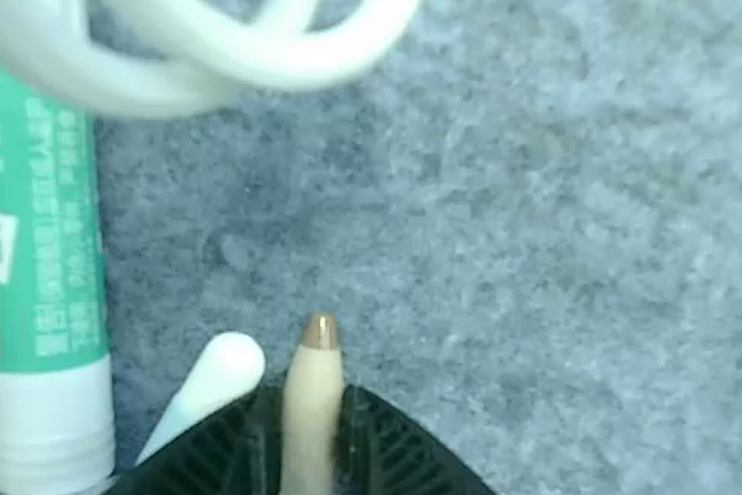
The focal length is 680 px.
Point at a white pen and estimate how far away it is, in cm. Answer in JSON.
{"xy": [213, 371], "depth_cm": 11.6}
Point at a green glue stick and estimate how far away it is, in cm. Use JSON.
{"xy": [31, 263], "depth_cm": 10.4}
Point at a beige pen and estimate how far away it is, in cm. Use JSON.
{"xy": [308, 354], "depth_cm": 11.7}
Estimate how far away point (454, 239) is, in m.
0.117
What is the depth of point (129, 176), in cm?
12.0
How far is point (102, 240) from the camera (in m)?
0.122
